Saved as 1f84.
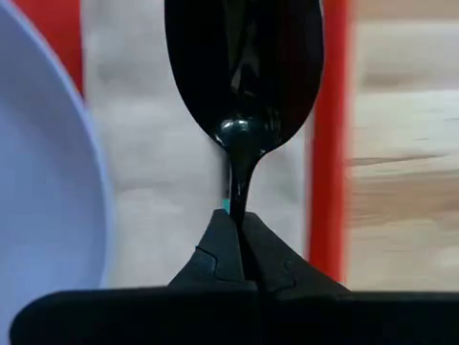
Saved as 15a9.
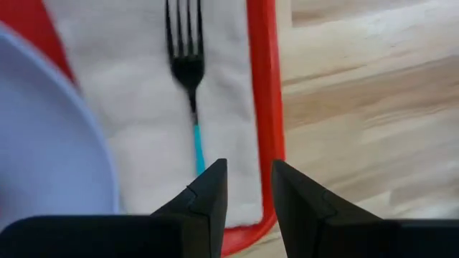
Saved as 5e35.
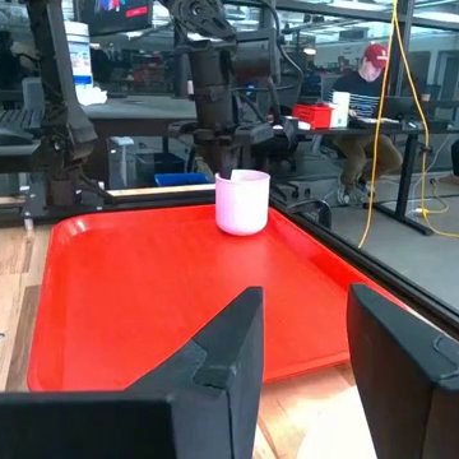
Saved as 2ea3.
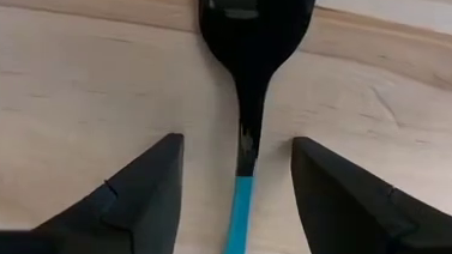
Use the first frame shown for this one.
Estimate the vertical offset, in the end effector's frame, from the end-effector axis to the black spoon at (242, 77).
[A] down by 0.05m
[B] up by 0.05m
B
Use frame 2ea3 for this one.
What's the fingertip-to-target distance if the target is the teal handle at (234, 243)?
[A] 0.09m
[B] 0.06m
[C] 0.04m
C
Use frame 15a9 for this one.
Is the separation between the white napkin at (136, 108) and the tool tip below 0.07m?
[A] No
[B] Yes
A
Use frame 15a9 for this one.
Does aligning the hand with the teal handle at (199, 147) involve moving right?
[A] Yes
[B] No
B
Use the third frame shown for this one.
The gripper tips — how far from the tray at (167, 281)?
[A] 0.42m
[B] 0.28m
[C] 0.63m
A
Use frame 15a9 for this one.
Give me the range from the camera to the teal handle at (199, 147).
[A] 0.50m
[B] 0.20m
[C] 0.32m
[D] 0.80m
B
